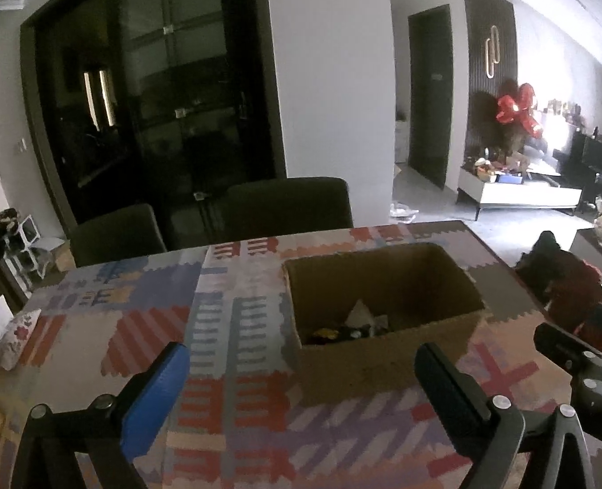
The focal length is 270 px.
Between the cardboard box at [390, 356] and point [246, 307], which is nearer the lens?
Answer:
cardboard box at [390, 356]
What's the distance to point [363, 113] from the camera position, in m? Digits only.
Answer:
1.262
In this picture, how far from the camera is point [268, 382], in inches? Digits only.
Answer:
14.6
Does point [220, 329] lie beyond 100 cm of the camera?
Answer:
no
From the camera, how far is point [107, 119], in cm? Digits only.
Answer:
131.7
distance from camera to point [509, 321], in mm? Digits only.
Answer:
403
